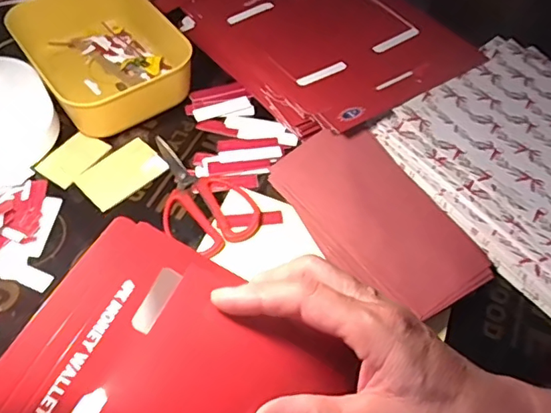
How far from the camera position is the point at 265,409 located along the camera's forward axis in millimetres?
268

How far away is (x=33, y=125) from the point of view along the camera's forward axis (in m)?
0.51

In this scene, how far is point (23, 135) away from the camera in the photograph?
50.7 cm

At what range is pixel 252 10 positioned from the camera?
60.9cm

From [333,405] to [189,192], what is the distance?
10.47 inches

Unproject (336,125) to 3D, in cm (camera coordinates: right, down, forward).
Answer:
(5.6, -7.5, 48.8)

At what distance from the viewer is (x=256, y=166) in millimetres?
507

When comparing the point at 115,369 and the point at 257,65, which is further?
the point at 257,65

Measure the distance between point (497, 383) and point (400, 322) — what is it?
0.07 metres

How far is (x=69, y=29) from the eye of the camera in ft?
2.04

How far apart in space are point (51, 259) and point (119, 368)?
0.22 m

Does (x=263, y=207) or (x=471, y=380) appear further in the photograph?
(x=263, y=207)

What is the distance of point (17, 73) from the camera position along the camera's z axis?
1.796 ft

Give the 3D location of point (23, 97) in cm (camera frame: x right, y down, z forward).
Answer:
(-25.0, -10.9, 52.6)

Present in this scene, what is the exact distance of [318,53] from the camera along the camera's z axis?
542 mm

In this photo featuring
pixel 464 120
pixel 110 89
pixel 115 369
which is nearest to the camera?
pixel 115 369

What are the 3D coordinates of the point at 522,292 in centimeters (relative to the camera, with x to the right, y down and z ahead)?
(20.5, 7.1, 44.0)

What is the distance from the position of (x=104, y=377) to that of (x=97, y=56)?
17.21 inches

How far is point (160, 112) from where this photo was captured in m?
0.54

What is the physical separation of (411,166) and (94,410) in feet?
1.12

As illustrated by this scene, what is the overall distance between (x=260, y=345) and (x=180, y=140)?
28.6 cm

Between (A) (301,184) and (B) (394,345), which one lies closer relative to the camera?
(B) (394,345)

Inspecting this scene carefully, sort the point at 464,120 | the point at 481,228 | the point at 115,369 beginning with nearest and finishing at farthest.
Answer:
the point at 115,369, the point at 481,228, the point at 464,120
